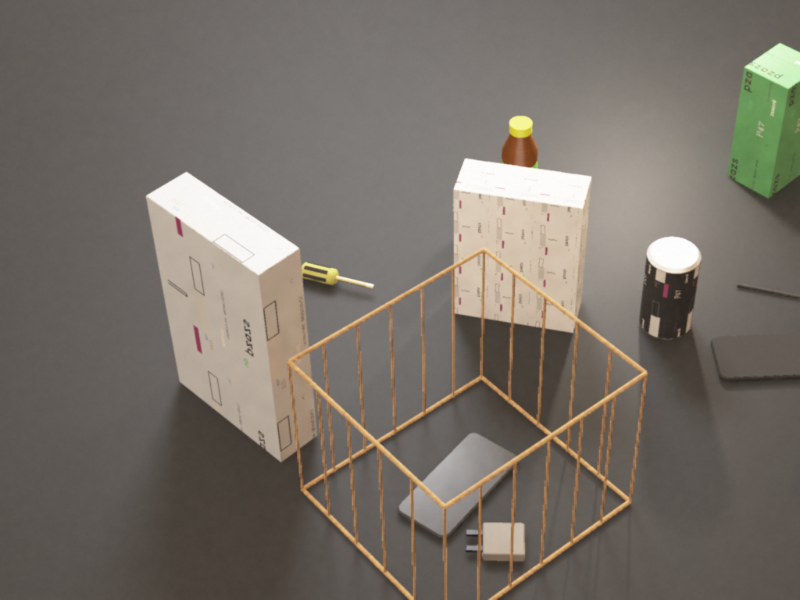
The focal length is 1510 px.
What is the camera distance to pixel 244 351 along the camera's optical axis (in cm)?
170.4

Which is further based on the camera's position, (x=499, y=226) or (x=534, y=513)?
(x=499, y=226)

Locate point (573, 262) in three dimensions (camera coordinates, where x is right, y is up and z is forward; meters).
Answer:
(0.213, 0.045, 1.854)

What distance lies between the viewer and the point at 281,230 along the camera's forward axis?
209.6 cm

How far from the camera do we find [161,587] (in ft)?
5.46

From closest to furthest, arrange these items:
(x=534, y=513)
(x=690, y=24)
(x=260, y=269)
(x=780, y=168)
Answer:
(x=260, y=269), (x=534, y=513), (x=780, y=168), (x=690, y=24)

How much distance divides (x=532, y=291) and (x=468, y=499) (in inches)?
12.11

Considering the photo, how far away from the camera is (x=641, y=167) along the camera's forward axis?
7.140ft

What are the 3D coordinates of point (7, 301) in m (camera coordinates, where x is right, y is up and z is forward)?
(-0.520, -0.003, 2.004)

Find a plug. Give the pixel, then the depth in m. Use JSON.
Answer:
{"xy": [499, 541], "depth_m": 1.682}

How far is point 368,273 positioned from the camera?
2.03m

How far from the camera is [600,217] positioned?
2.10 metres

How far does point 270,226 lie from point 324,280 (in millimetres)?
152

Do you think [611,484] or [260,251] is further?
[611,484]

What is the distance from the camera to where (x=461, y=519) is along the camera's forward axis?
1713 millimetres

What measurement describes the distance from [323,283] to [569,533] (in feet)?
1.67

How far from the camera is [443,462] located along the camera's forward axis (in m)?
1.77

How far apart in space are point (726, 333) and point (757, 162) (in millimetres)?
299
